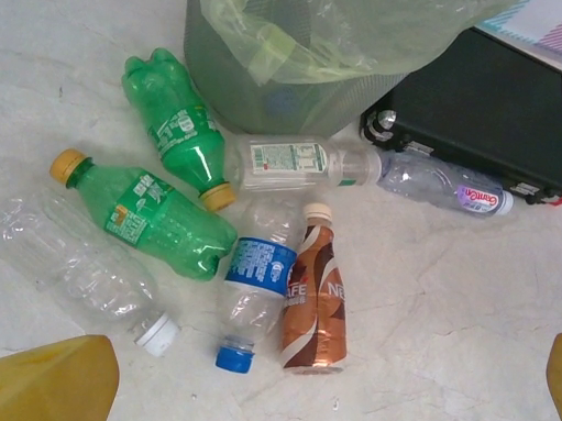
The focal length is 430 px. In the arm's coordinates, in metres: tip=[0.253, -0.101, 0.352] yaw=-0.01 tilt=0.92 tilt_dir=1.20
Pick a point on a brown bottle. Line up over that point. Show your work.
Brown bottle: at (313, 314)
Spot straight below the gripper: (168, 367)
Gap right in the image ≈ 0.112 m
Gap up in the image ≈ 0.043 m
Image right, in the arm's axes = (cos(yaw), sin(yaw)) = (cos(-0.01), sin(-0.01)) = (1.000, -0.010)
Image up, in the arm's axes = (-sin(yaw), cos(yaw)) = (0.010, 1.000)
Move = gap right × image right + gap up × image up = 0.112 × (1.000, -0.010) + 0.043 × (0.010, 1.000) = (0.112, 0.042) m
Target = tip + move = (0.253, -0.101) + (0.112, 0.042) = (0.365, -0.059) m
Distance to move = √(0.112² + 0.042²) = 0.120 m
Lined up already (within 0.02 m)? 0.120 ≥ 0.02, so no
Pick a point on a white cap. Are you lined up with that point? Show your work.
White cap: at (156, 339)
Spot straight below the gripper: (168, 367)
Gap right in the image ≈ -0.015 m
Gap up in the image ≈ 0.021 m
Image right, in the arm's axes = (cos(yaw), sin(yaw)) = (cos(-0.01), sin(-0.01)) = (1.000, -0.010)
Image up, in the arm's axes = (-sin(yaw), cos(yaw)) = (0.010, 1.000)
Move = gap right × image right + gap up × image up = -0.015 × (1.000, -0.010) + 0.021 × (0.010, 1.000) = (-0.015, 0.021) m
Target = tip + move = (0.253, -0.101) + (-0.015, 0.021) = (0.238, -0.080) m
Distance to move = √((-0.015)² + 0.021²) = 0.026 m
Lined up (within 0.02 m)? 0.026 ≥ 0.02, so no
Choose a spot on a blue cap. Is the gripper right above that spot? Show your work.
Blue cap: at (235, 361)
Spot straight below the gripper: (168, 367)
Gap right in the image ≈ 0.051 m
Gap up in the image ≈ 0.006 m
Image right, in the arm's axes = (cos(yaw), sin(yaw)) = (cos(-0.01), sin(-0.01)) = (1.000, -0.010)
Image up, in the arm's axes = (-sin(yaw), cos(yaw)) = (0.010, 1.000)
Move = gap right × image right + gap up × image up = 0.051 × (1.000, -0.010) + 0.006 × (0.010, 1.000) = (0.051, 0.005) m
Target = tip + move = (0.253, -0.101) + (0.051, 0.005) = (0.304, -0.096) m
Distance to move = √(0.051² + 0.005²) = 0.051 m
Lined up (within 0.02 m)? 0.051 ≥ 0.02, so no
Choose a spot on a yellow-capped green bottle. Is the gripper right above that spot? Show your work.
Yellow-capped green bottle: at (130, 203)
Spot straight below the gripper: (168, 367)
Gap right in the image ≈ -0.050 m
Gap up in the image ≈ 0.124 m
Image right, in the arm's axes = (cos(yaw), sin(yaw)) = (cos(-0.01), sin(-0.01)) = (1.000, -0.010)
Image up, in the arm's axes = (-sin(yaw), cos(yaw)) = (0.010, 1.000)
Move = gap right × image right + gap up × image up = -0.050 × (1.000, -0.010) + 0.124 × (0.010, 1.000) = (-0.049, 0.124) m
Target = tip + move = (0.253, -0.101) + (-0.049, 0.124) = (0.204, 0.023) m
Distance to move = √((-0.049)² + 0.124²) = 0.133 m
Lined up (within 0.02 m)? 0.133 ≥ 0.02, so no
